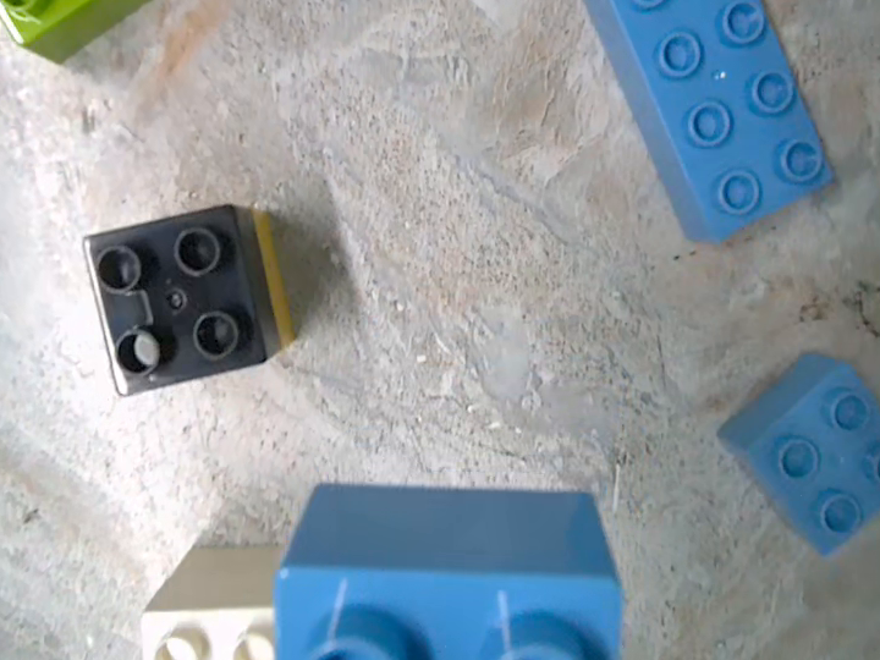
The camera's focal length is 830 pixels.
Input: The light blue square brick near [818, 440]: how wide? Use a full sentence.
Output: The estimated width of the light blue square brick near [818, 440] is 3.2 centimeters.
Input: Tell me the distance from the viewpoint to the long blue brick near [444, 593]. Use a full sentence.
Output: The depth of the long blue brick near [444, 593] is 8.2 centimeters.
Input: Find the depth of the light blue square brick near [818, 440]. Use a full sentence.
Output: From the lens, the light blue square brick near [818, 440] is about 19.6 centimeters away.
